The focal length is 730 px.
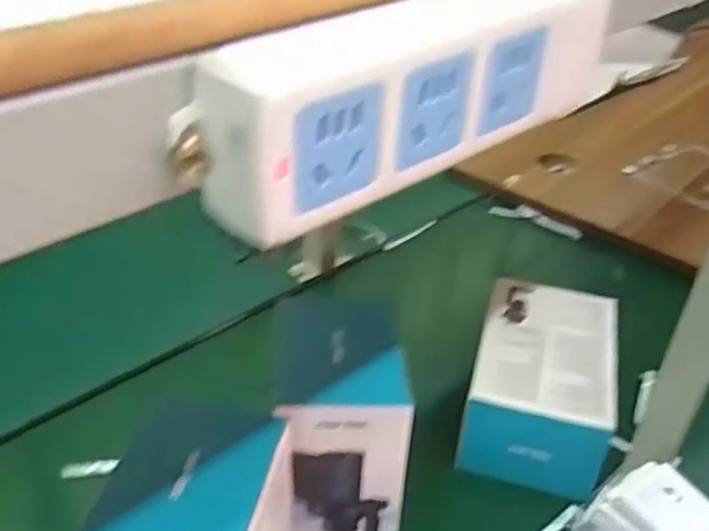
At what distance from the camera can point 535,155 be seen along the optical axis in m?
1.468

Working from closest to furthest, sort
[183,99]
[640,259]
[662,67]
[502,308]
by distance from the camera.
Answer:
[183,99] < [502,308] < [662,67] < [640,259]

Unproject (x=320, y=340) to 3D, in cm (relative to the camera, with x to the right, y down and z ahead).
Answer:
(-5.7, 12.3, 120.0)

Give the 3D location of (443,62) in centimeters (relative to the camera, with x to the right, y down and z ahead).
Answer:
(2.7, -6.2, 22.7)

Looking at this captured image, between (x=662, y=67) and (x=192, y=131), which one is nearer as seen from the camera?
(x=192, y=131)

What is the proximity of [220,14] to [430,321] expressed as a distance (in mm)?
2447

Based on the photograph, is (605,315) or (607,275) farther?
(607,275)

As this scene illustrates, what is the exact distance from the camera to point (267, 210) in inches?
8.01

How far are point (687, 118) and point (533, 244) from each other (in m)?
1.075

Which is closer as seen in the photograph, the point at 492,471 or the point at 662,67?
the point at 492,471

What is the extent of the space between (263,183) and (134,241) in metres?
1.017

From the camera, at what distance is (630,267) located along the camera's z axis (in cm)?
220.1

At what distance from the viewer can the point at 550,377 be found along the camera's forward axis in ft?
2.671

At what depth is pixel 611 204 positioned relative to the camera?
130.0cm

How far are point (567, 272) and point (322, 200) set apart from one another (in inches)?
89.68

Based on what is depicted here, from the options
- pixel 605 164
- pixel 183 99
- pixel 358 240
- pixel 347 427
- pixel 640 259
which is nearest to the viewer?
pixel 183 99

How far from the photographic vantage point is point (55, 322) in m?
1.098

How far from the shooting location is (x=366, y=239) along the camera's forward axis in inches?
47.79

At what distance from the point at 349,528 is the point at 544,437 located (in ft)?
0.776

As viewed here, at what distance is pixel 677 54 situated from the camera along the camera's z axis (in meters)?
1.917

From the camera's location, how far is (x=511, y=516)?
1.173m

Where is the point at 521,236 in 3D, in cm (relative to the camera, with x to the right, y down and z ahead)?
(60.3, -10.2, 266.4)

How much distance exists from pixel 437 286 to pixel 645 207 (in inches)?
52.06
